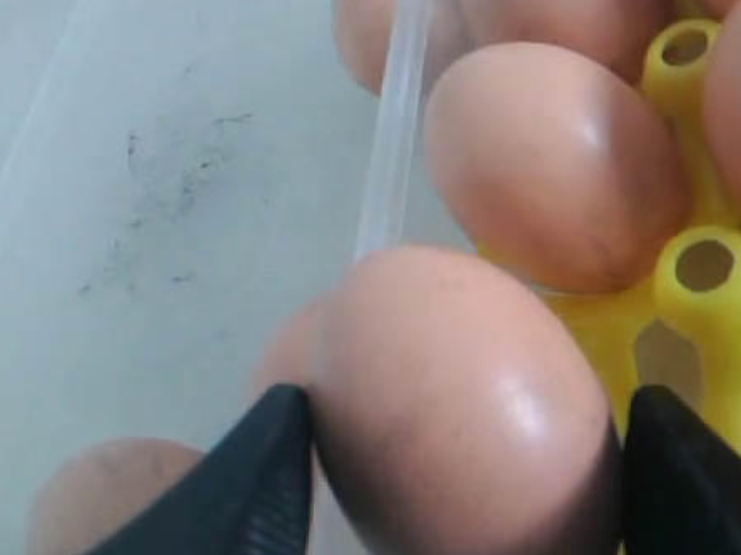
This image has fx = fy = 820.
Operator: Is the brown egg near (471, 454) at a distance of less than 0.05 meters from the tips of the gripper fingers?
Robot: yes
